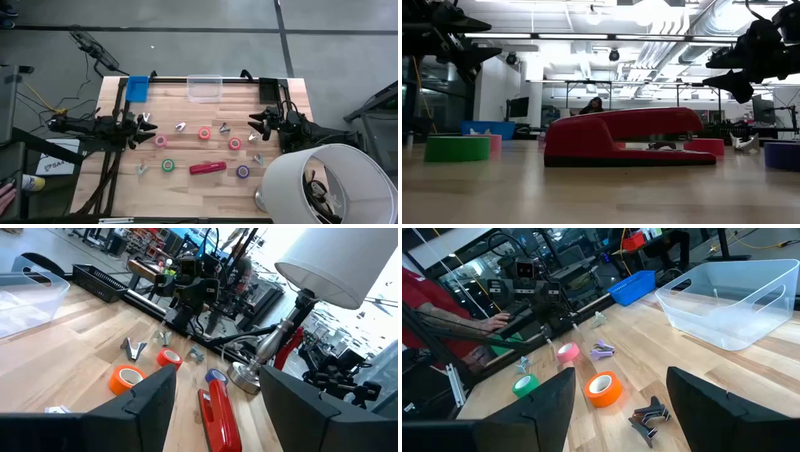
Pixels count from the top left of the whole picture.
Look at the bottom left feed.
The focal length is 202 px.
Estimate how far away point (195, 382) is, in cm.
51.9
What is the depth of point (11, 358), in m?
0.286
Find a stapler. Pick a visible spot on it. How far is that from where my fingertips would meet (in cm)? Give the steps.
Where the fingertips would meet: pixel (219, 377), depth ~ 11.0 cm
Stapler: pixel (219, 414), depth ~ 37.6 cm
Ahead = object depth - fingertip depth = 37.6 - 11.0 = 26.6 cm
Right of the fingertips ~ 2.5 cm
Down from the fingertips ~ 11.6 cm
Straight-line distance = sqrt(ahead**2 + right**2 + down**2) = sqrt(26.6**2 + 2.5**2 + 11.6**2) = 29.1 cm
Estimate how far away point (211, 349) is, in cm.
80.0
